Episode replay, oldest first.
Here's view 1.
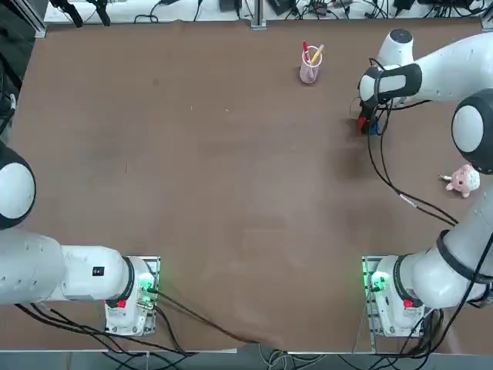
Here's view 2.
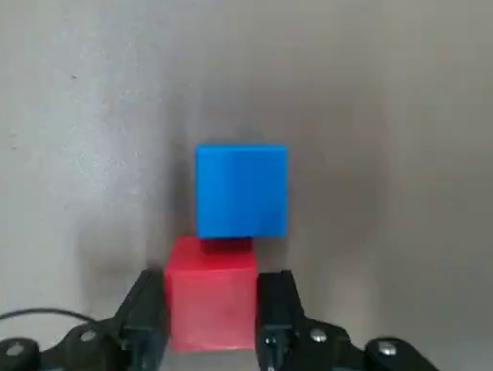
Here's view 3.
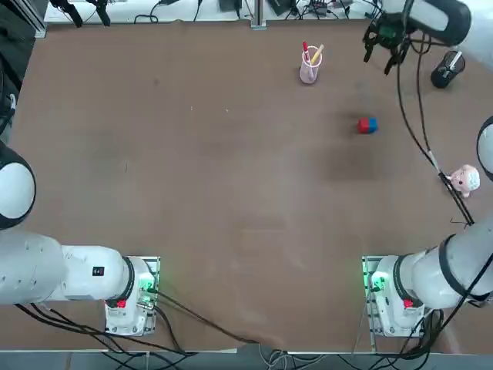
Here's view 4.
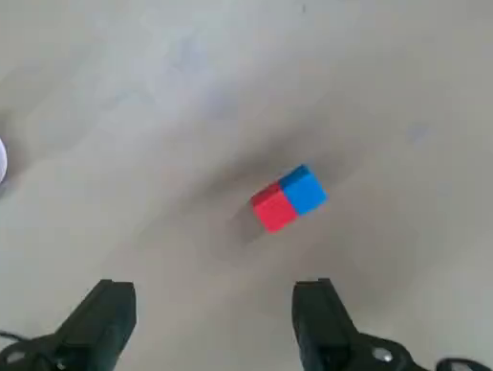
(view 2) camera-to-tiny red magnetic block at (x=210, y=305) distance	0.132m.
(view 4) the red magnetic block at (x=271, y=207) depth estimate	0.374m.
